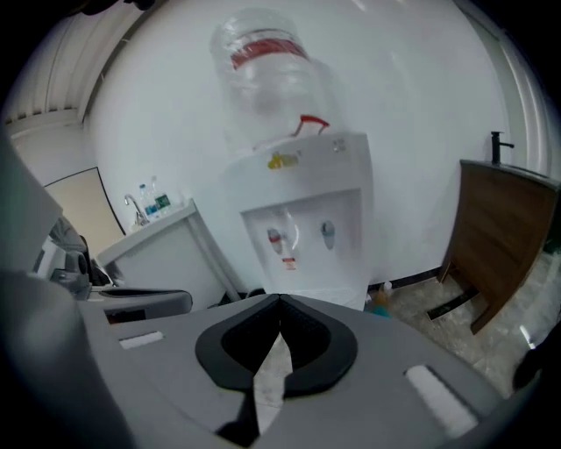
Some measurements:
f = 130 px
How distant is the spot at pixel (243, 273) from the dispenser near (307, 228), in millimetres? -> ~598 millimeters
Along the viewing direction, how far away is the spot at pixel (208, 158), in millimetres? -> ~469 millimeters
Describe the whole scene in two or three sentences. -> A wide-angle view shows a white water dispenser with a large clear bottle on top, standing against a white wall. To the left is a white counter with small bottles and a silver faucet, and to the right is a brown cabinet with a black faucet. Part of a grey and black gripper fills the bottom of the picture.
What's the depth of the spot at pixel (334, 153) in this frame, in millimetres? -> ~185 millimeters
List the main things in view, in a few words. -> Water dispenser, large bottle, small bottles, faucets, brown cabinet
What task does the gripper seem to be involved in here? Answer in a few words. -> Possibly getting water
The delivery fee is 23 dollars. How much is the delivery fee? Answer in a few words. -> 23 dollars
